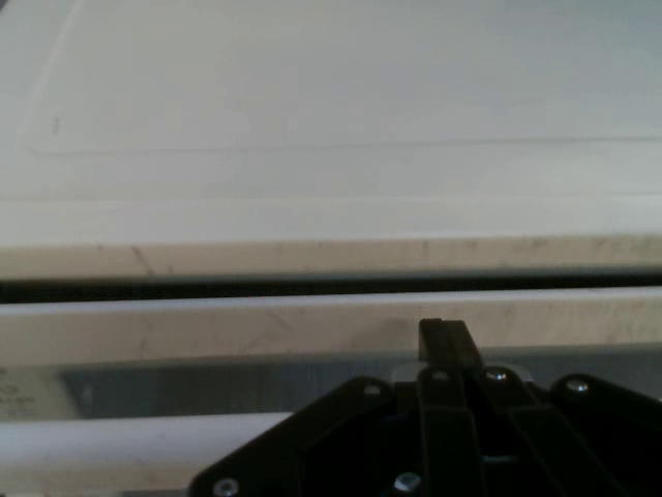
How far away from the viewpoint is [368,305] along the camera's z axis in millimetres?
185

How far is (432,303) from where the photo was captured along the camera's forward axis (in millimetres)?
187

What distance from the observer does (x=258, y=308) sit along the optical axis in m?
0.184

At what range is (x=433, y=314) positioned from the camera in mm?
189
